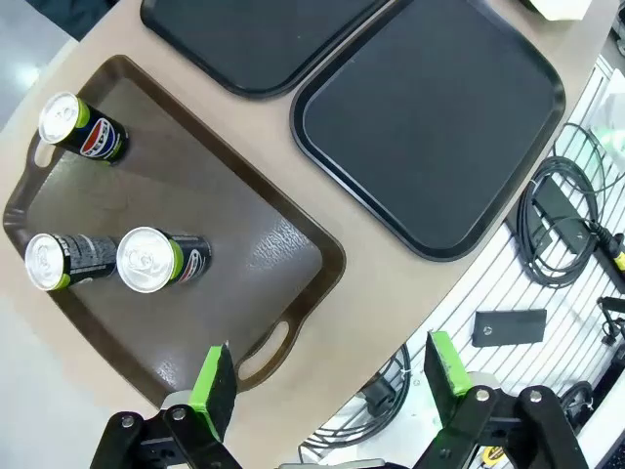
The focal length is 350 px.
Q1. Can you tell how far the point at x=332, y=265 is from the camera?
(A) 37.3cm
(B) 23.7cm
A1. A

Q2. how far apart the point at x=92, y=346 and the point at x=332, y=265
(A) 15.4cm
(B) 30.2cm
(C) 42.2cm
(D) 21.5cm
A2. B

Q3. Which is closer to where the photo was taken from, the point at x=289, y=251 or the point at x=563, y=192?
(A) the point at x=289, y=251
(B) the point at x=563, y=192
A3. A

